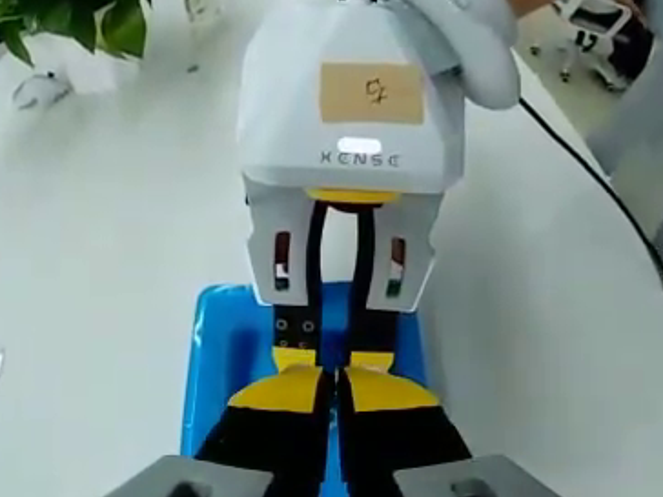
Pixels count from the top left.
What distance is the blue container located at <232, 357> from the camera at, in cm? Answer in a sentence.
The blue container located at <232, 357> has a depth from the camera of 22.6 centimetres.
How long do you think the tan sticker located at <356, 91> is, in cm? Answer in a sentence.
The maximum extent of the tan sticker located at <356, 91> is roughly 2.6 centimetres.
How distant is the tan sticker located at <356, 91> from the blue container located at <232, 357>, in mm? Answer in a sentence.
The 3D distance between the blue container located at <232, 357> and the tan sticker located at <356, 91> comes to 198 millimetres.
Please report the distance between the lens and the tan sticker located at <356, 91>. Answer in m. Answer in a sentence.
The distance between the lens and the tan sticker located at <356, 91> is 0.092 metres.
